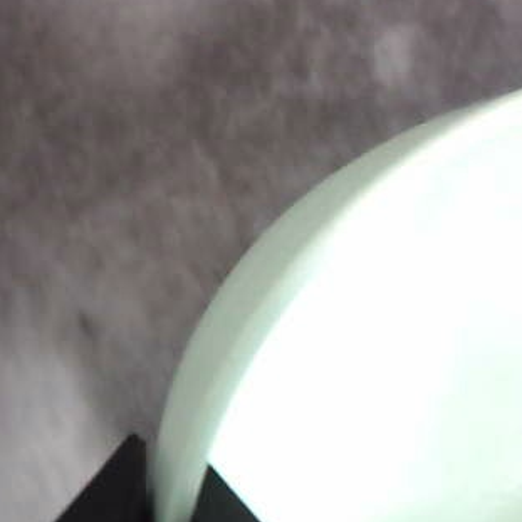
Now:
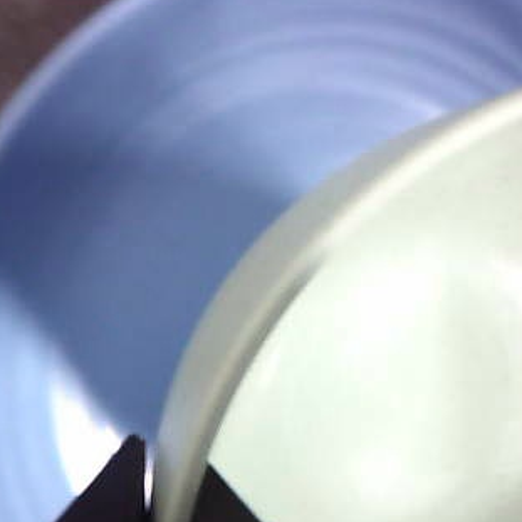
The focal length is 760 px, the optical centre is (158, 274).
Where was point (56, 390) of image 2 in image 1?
out of view
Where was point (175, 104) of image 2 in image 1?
out of view
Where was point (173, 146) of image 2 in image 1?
out of view
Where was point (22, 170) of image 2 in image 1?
out of view
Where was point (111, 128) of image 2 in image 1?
out of view
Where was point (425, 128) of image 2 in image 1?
moved
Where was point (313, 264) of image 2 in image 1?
moved
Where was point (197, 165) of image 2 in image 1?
out of view
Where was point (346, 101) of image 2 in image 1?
out of view
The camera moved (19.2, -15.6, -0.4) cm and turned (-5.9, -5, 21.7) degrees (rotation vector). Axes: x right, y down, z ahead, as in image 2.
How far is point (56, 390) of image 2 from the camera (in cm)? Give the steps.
Match in image 1: out of view, so can't triangulate
Depth by eye ≈ 17.3 cm
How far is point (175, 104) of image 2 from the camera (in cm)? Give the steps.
Match in image 1: out of view, so can't triangulate
Depth by eye ≈ 17.2 cm
